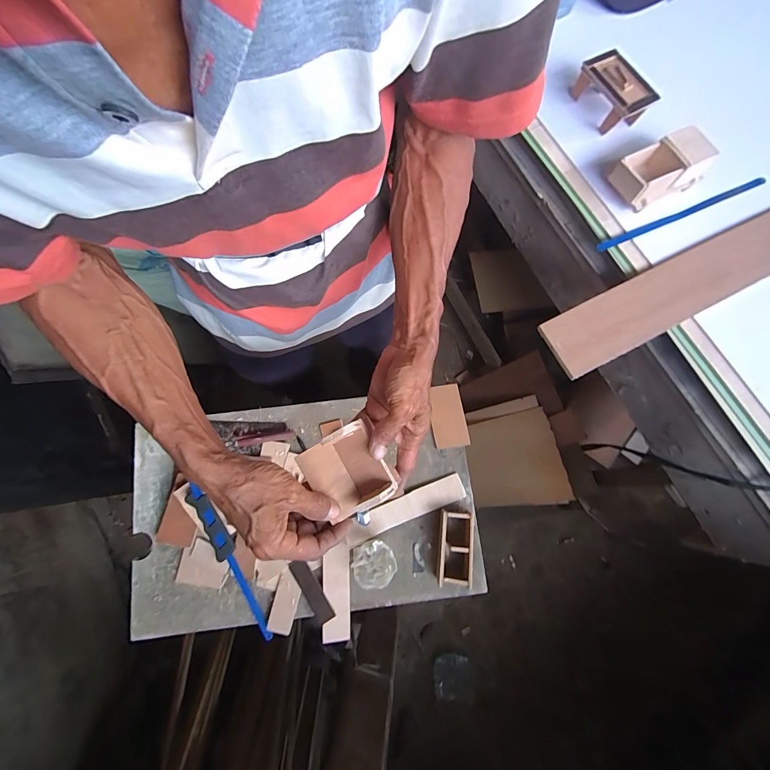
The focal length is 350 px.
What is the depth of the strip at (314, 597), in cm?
56.6
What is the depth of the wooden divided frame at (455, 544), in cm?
57.7
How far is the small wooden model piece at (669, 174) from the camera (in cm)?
51.5
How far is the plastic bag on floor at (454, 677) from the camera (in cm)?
103.5
